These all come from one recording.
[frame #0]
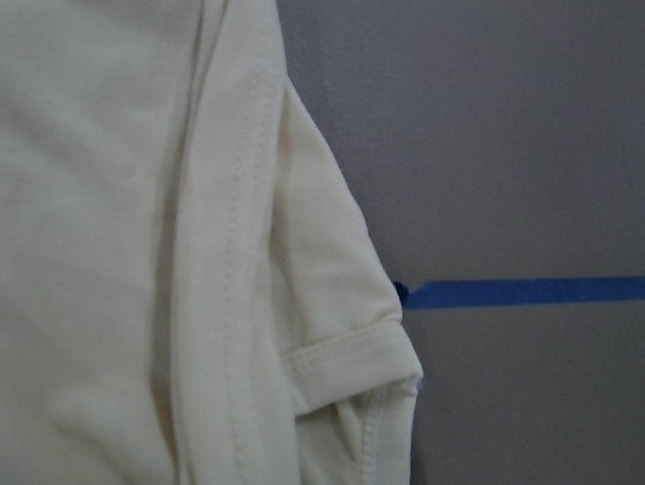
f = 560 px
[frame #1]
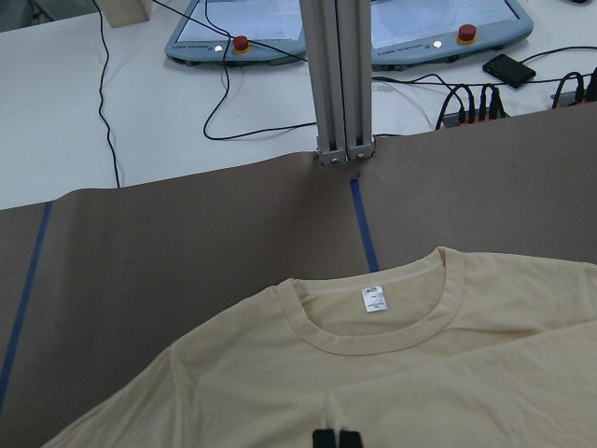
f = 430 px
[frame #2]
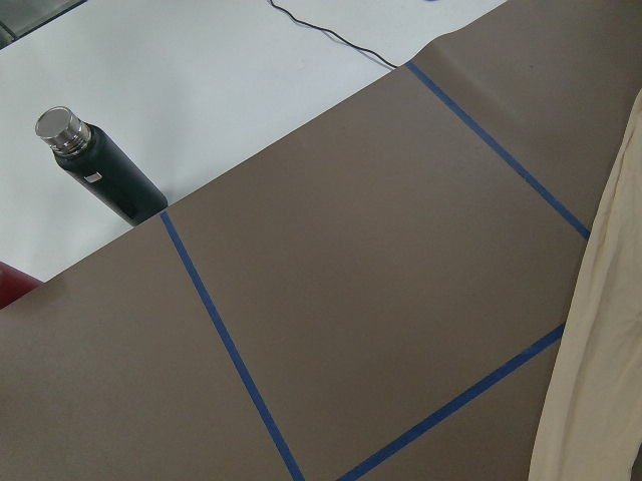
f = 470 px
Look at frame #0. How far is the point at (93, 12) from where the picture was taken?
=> 18.1cm
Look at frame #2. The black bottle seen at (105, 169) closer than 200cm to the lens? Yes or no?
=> Yes
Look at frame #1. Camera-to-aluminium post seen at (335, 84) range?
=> 43.7cm
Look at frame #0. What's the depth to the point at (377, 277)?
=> 17.3cm
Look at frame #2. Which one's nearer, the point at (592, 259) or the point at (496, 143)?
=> The point at (592, 259)
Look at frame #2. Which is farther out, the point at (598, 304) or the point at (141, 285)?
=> The point at (141, 285)
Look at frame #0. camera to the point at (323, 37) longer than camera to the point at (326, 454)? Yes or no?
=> Yes
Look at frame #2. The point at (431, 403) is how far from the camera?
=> 47.6cm
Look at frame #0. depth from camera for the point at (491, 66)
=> 24.3cm
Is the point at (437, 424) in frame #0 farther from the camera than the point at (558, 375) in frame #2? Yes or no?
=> No
